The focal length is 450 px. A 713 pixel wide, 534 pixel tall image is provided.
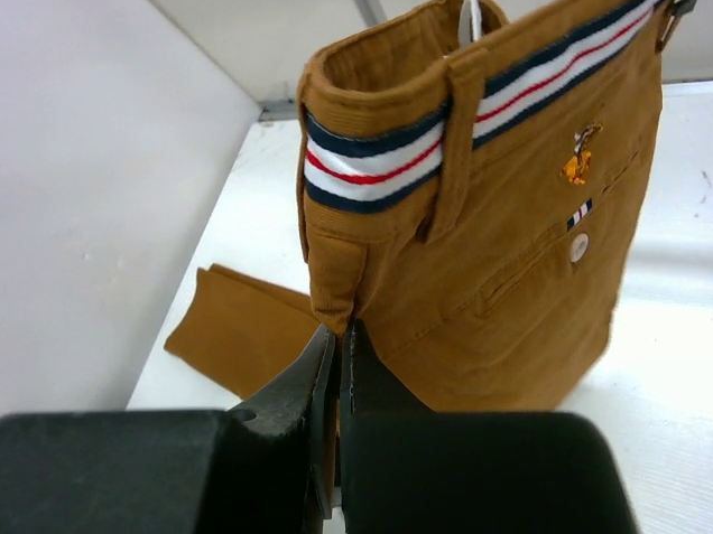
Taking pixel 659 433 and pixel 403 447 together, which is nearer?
pixel 403 447

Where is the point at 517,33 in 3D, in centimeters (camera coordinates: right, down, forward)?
(4.4, -6.5, 12.1)

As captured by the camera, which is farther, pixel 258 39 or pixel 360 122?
pixel 258 39

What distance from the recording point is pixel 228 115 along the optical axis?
942mm

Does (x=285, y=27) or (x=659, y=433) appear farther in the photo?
(x=285, y=27)

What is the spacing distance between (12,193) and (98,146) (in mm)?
150

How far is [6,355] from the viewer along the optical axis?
0.721 metres

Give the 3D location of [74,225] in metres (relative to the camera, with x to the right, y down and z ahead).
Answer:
(-0.484, -0.071, 0.757)

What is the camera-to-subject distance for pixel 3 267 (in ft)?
2.269

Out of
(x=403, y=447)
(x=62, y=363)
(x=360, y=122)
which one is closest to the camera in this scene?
(x=403, y=447)

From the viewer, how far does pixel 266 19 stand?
765 millimetres

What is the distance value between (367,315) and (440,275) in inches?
1.49

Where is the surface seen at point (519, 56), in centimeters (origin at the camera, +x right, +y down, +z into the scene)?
(4.6, -6.0, 12.5)

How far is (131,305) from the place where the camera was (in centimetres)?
86.9

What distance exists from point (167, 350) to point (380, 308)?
79.1 centimetres

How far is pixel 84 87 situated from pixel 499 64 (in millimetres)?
810

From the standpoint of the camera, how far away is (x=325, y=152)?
0.107 metres

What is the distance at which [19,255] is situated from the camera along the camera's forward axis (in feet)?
2.312

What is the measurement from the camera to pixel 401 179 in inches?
4.52

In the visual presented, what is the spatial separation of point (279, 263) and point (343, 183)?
688 millimetres

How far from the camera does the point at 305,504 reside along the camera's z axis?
0.200ft

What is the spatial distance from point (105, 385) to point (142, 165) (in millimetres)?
436

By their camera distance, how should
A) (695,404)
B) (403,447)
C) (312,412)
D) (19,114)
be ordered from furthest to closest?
(19,114) → (695,404) → (312,412) → (403,447)
